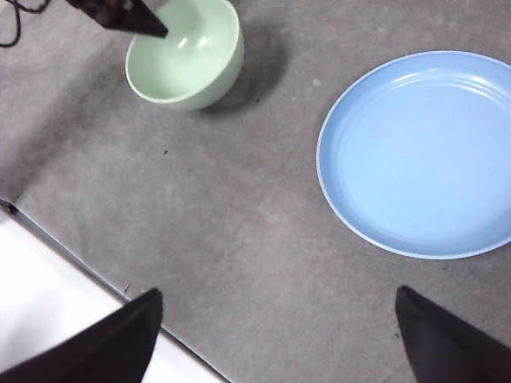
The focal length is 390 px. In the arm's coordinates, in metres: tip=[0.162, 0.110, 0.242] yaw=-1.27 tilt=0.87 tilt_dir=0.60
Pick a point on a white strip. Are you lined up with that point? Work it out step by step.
White strip: at (56, 295)
Where the gripper would land if lowered vertically: (369, 357)
Offset right in the image: about -0.328 m
Offset up in the image: about 0.068 m
Image right, in the arm's axes = (cos(yaw), sin(yaw)) = (cos(-1.27), sin(-1.27)) = (0.296, -0.955)
Image up, in the arm's axes = (-sin(yaw), cos(yaw)) = (0.955, 0.296)
Move = offset right * image right + offset up * image up = -0.328 * (0.296, -0.955) + 0.068 * (0.955, 0.296) = (-0.032, 0.333) m
New position = tip + move = (0.162, 0.110) + (-0.032, 0.333) = (0.130, 0.443) m
Length of the move = sqrt((-0.032)^2 + 0.333^2) = 0.335 m
Lined up (within 0.02 m)? 0.335 >= 0.02, so no
